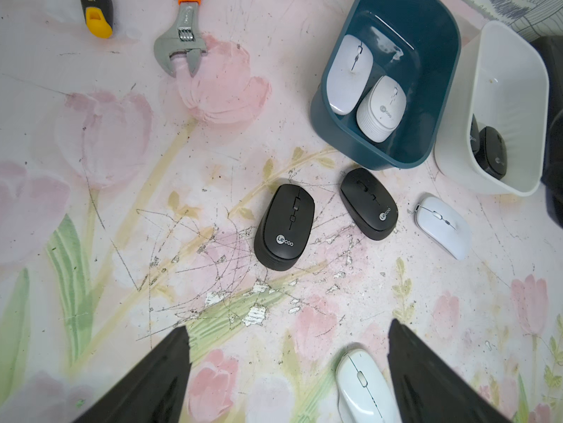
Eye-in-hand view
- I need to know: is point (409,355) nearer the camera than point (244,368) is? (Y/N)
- Y
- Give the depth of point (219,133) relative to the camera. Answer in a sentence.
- It's about 286mm away.
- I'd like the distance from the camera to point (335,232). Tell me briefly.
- Estimated at 319mm.
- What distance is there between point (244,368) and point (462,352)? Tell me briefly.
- roughly 341mm
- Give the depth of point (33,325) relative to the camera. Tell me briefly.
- Maybe 228mm.
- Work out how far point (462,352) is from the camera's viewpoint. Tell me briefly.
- Roughly 365mm.
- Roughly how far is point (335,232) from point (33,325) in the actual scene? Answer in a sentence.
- I get 322mm.
